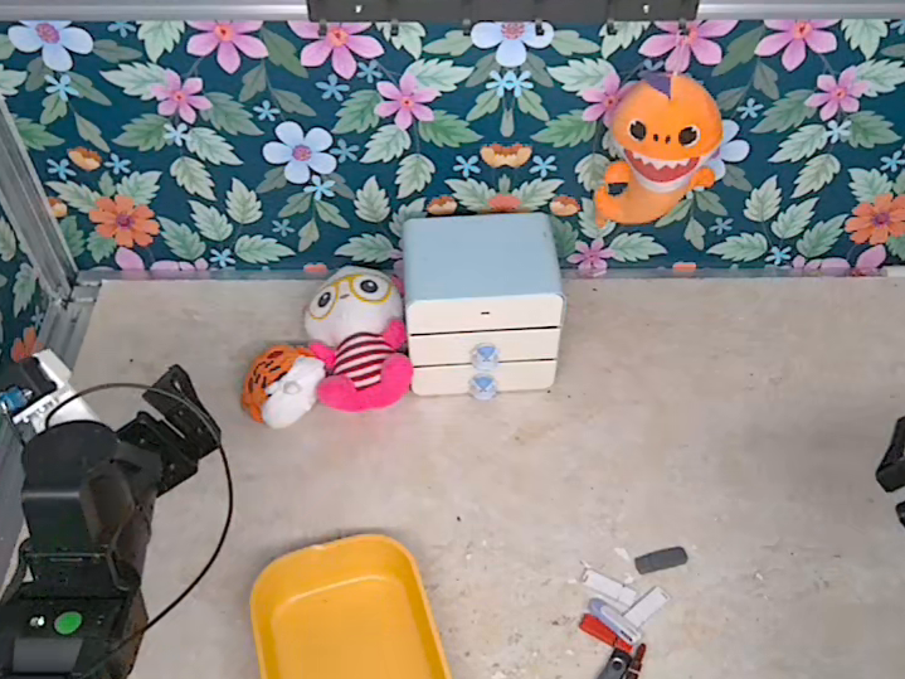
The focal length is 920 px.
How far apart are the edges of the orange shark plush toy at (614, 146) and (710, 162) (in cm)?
10.5
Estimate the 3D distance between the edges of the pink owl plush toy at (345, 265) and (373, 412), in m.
0.186
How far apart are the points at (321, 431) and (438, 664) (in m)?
0.329
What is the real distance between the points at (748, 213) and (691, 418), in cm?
29.7
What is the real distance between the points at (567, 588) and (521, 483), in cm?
13.8
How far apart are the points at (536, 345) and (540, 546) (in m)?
0.223
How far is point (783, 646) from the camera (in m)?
0.922
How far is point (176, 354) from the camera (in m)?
1.151
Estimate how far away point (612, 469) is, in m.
1.043
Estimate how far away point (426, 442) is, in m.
1.069
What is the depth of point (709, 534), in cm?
99.0
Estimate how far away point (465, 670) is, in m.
0.897
